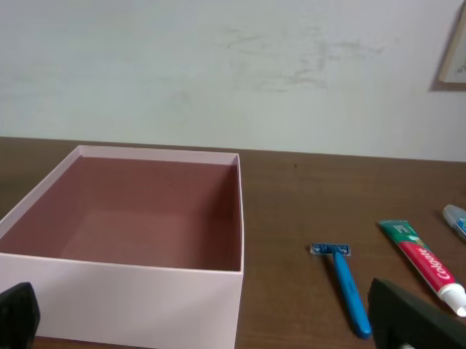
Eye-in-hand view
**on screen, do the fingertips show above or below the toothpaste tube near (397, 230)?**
The fingertips appear below the toothpaste tube near (397, 230) in the photo.

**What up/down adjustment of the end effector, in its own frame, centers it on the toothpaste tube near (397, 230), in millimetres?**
The up/down offset of the toothpaste tube near (397, 230) from the tool axis, in the gripper frame, is 146 millimeters down.

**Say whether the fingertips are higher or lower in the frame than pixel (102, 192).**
The fingertips are lower in the frame.

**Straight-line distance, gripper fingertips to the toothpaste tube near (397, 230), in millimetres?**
The Euclidean distance from the gripper fingertips to the toothpaste tube near (397, 230) is 385 millimeters.

